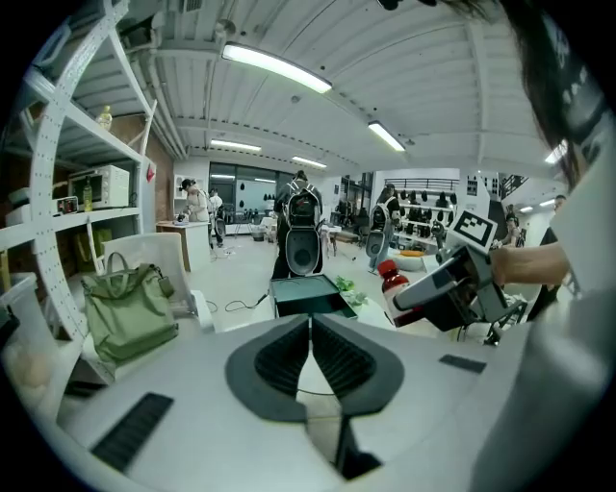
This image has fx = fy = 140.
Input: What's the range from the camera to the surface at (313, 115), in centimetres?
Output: 220.4 centimetres
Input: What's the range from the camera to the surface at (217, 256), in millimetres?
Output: 2631 millimetres
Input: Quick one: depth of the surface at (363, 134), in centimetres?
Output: 261.7 centimetres
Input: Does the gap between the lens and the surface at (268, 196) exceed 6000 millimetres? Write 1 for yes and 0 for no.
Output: 0
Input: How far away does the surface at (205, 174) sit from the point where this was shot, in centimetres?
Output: 360.1 centimetres
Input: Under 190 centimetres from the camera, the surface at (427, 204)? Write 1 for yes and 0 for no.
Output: 0
